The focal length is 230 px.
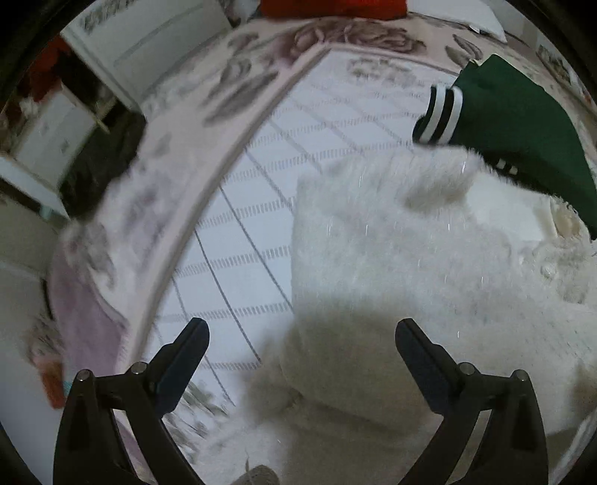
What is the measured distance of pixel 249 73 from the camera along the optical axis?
0.419 metres

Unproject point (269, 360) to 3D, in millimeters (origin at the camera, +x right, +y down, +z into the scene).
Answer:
(-32, 109, 210)

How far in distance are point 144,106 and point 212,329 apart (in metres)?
0.797

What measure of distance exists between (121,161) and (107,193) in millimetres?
85

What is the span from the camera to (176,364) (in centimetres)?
7.3

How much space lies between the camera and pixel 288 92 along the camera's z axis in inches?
13.54

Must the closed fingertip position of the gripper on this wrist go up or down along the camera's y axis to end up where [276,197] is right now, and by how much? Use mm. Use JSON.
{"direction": "up", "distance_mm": 98}

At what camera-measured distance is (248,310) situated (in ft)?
0.763

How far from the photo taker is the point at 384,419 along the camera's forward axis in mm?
152

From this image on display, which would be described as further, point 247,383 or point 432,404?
point 247,383

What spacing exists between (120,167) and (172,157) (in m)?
0.198

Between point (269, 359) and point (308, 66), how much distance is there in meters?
0.526

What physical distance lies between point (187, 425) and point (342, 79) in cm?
58.9

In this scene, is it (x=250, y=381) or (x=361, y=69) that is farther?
(x=361, y=69)

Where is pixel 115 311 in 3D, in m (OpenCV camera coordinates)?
(-0.304, 0.099, 0.275)

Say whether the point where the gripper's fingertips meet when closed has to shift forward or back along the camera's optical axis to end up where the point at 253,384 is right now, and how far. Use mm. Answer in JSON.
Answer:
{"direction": "forward", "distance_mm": 74}

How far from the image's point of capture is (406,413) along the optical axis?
145mm

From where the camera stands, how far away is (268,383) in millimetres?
199

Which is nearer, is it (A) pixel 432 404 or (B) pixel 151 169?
(A) pixel 432 404

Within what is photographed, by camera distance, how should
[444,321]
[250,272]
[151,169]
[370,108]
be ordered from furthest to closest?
[151,169] → [370,108] → [250,272] → [444,321]

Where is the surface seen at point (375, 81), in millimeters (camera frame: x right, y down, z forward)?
(133, -305, 319)

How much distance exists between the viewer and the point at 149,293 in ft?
0.877

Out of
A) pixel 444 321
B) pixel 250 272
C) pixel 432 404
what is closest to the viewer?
pixel 432 404

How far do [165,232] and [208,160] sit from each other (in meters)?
0.129

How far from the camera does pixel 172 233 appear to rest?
0.947 ft

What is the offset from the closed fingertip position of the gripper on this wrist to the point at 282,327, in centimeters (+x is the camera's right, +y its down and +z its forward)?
(-1.9, 4.2, 9.0)

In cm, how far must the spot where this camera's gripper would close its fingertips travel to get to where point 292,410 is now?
13.1
